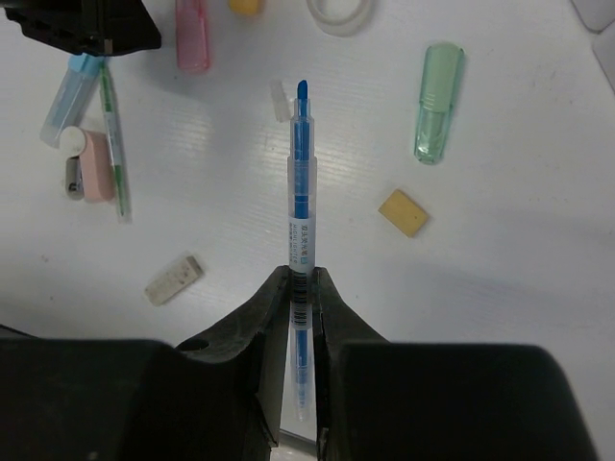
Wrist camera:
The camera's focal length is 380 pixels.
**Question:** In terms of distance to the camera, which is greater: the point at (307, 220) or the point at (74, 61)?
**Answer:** The point at (74, 61).

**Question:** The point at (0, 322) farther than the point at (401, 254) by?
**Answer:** 8.9 cm.

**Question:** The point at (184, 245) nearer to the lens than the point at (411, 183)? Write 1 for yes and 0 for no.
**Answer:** 0

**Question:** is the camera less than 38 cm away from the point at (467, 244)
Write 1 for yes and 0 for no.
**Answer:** 1

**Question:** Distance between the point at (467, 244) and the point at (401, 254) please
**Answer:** 5.0 cm.

